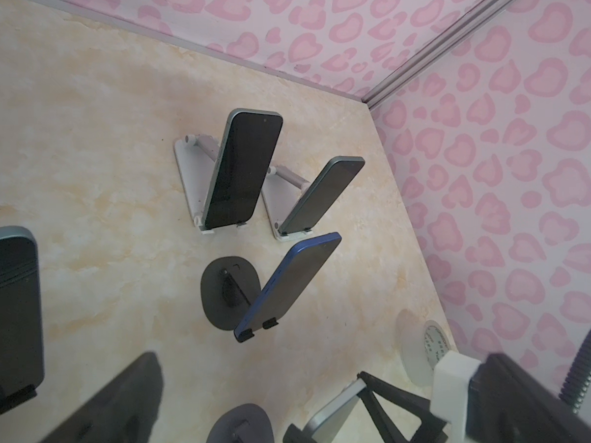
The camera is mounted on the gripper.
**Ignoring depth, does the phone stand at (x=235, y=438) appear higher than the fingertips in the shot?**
no

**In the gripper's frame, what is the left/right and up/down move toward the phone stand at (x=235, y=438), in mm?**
left 89 and down 288

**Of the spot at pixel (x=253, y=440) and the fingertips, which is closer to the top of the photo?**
the fingertips

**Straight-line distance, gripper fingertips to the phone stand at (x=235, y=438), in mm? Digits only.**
328

